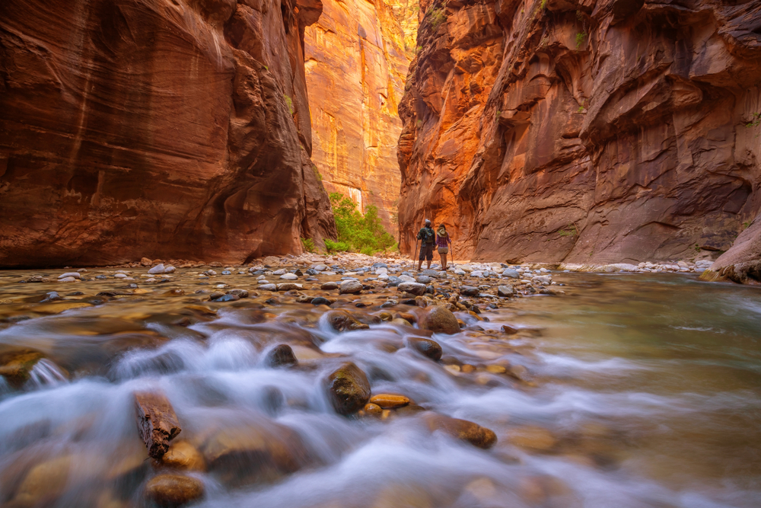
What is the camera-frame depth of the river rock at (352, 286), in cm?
436.3
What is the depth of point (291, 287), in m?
4.316
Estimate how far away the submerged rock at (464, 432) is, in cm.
146.1
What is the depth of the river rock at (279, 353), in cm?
197.4
